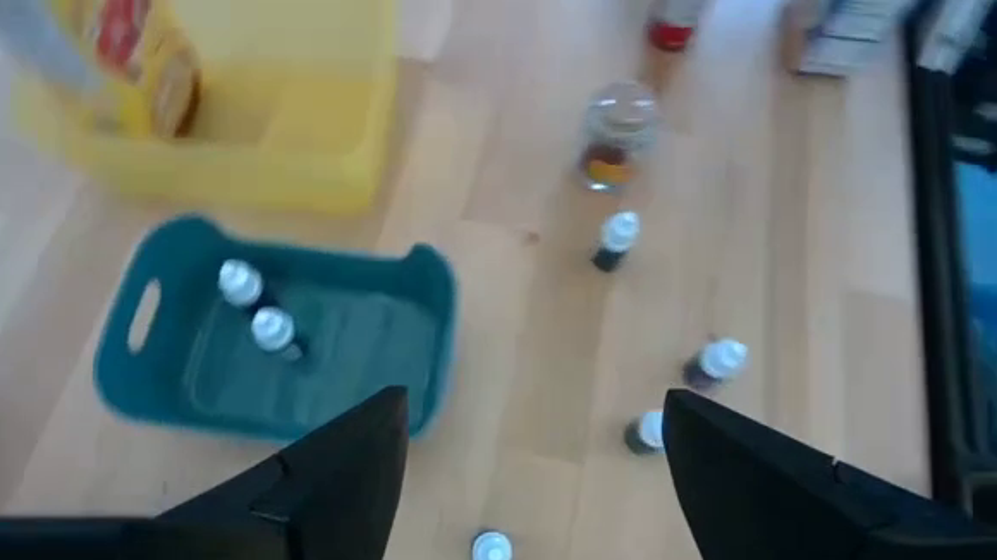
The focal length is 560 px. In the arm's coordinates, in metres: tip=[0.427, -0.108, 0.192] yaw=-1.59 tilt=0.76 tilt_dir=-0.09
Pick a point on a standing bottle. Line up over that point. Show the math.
Standing bottle: at (490, 553)
Going straight down, the gripper lands at: (479, 502)
Offset right in the picture ≈ 0.002 m
Offset up in the picture ≈ -0.025 m
Picture right, in the arm's axes = (cos(yaw), sin(yaw)) = (cos(-1.59), sin(-1.59)) = (-0.019, -1.000)
Picture up, in the arm's axes = (-sin(yaw), cos(yaw)) = (1.000, -0.019)
Move = offset right × picture right + offset up × picture up = 0.002 × (-0.019, -1.000) + (-0.025) × (1.000, -0.019) = (-0.025, -0.002) m
Target = tip + move = (0.427, -0.108) + (-0.025, -0.002) = (0.402, -0.110) m
Distance to move = √((-0.025)² + (-0.002)²) = 0.025 m
Lined up to begin with (within 0.02 m)? 0.025 ≥ 0.02, so no
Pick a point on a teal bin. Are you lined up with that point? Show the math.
Teal bin: at (358, 344)
Going straight down, the gripper lands at: (479, 502)
Offset right in the picture ≈ -0.068 m
Offset up in the picture ≈ 0.084 m
Picture right, in the arm's axes = (cos(yaw), sin(yaw)) = (cos(-1.59), sin(-1.59)) = (-0.019, -1.000)
Picture up, in the arm's axes = (-sin(yaw), cos(yaw)) = (1.000, -0.019)
Move = offset right × picture right + offset up × picture up = -0.068 × (-0.019, -1.000) + 0.084 × (1.000, -0.019) = (0.085, 0.066) m
Target = tip + move = (0.427, -0.108) + (0.085, 0.066) = (0.512, -0.042) m
Distance to move = √(0.085² + 0.066²) = 0.108 m
Lined up (within 0.02 m)? 0.108 ≥ 0.02, so no
